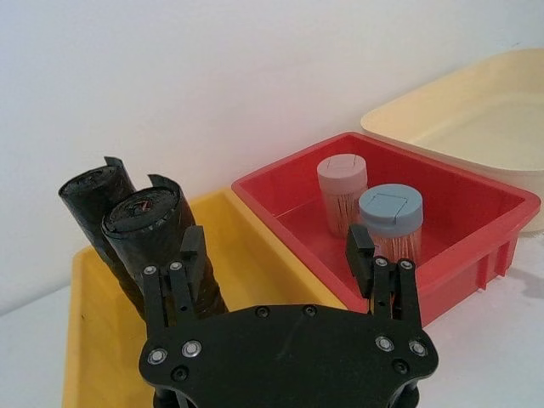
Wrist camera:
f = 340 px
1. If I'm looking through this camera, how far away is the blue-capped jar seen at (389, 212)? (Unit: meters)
The blue-capped jar seen at (389, 212) sits about 0.258m away.
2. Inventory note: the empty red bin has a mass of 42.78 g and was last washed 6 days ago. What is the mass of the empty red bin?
42.78 g
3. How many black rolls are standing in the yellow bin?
Two
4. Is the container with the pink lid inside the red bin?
Yes, the pink-lidded container is inside the red bin.
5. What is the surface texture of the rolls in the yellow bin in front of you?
Wrinkled and slightly shiny
